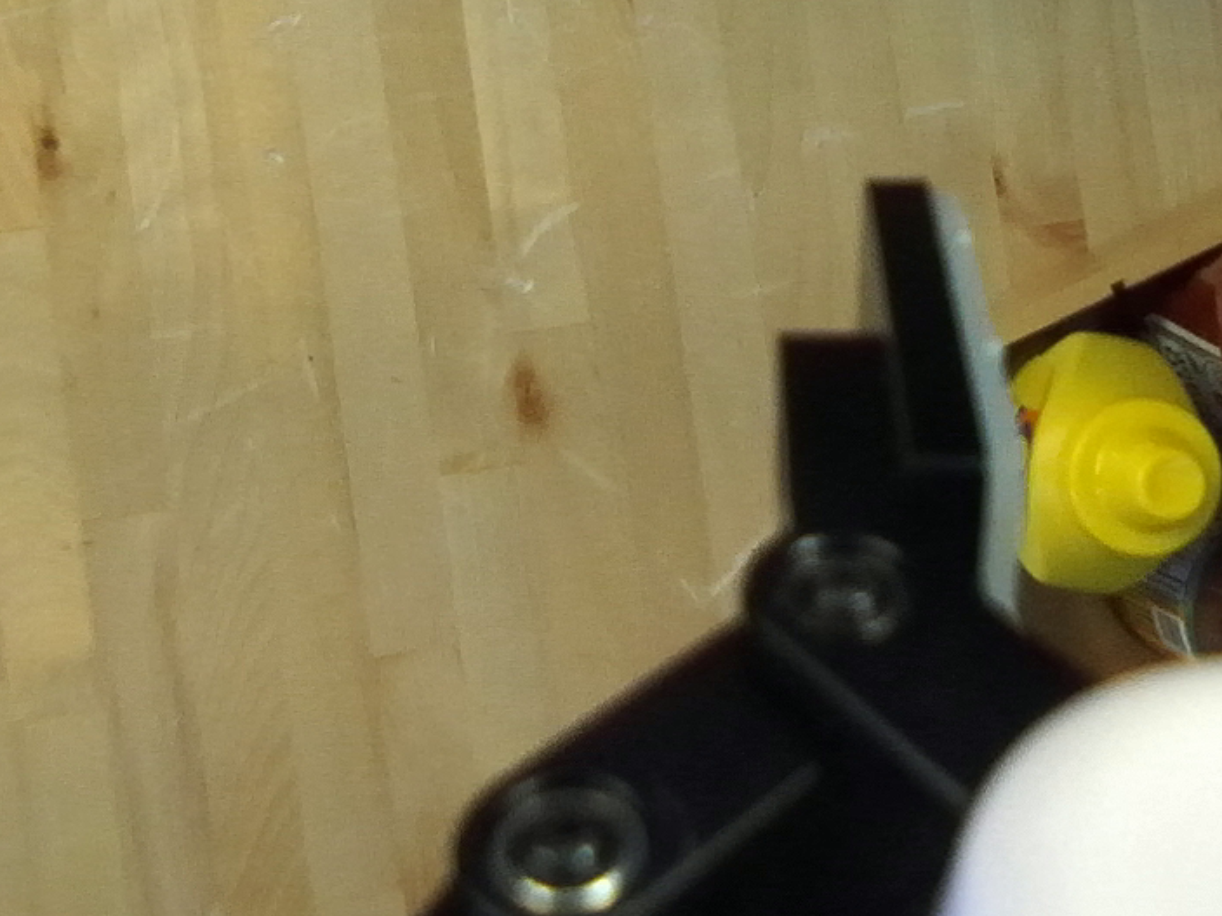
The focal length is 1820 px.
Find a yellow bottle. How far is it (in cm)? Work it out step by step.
Pixel: (1120, 470)
Edges: (1113, 336), (1124, 588)
Size in the image = sqrt((1124 - 1113)**2 + (588 - 336)**2) = 252 px
Physical size ~ 6.7 cm
Distance = focal length * physical size / size in the image = 1820 * 6.7 / 252 = 48.4 cm
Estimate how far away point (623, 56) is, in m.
0.604
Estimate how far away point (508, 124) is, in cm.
60.0
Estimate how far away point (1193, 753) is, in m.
0.088
